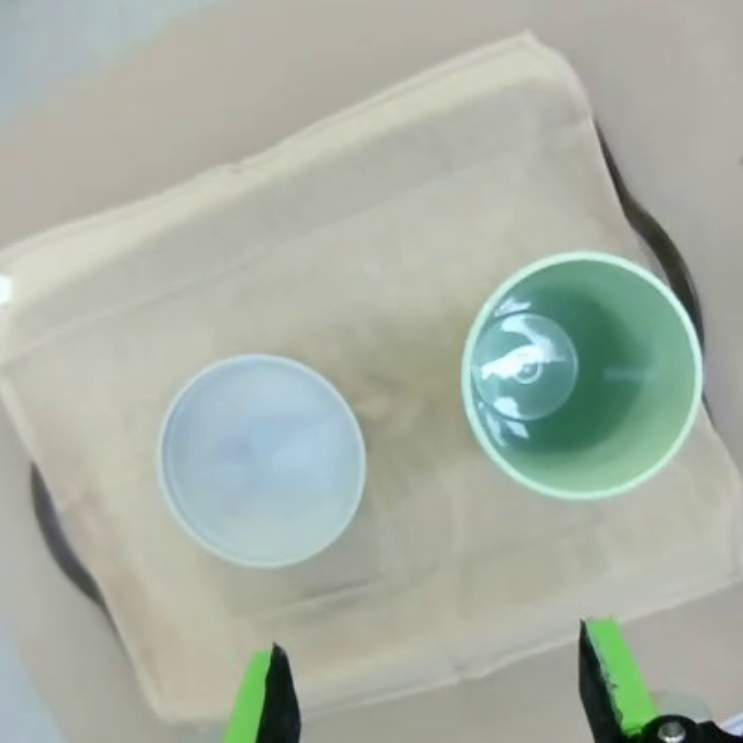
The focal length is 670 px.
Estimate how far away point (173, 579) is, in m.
0.399
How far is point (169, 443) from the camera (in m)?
0.378
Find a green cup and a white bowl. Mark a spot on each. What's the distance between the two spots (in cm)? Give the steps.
Green cup: at (547, 410), depth ≈ 36.9 cm
White bowl: at (260, 440), depth ≈ 38.2 cm
Offset in the image plane ≈ 16.4 cm
Depth offset = 38.2 - 36.9 = 1.3 cm
Straight-line distance = √(offset in the image plane² + depth offset²) = √(16.4² + 1.3²) = 16.5 cm
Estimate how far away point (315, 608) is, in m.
0.401
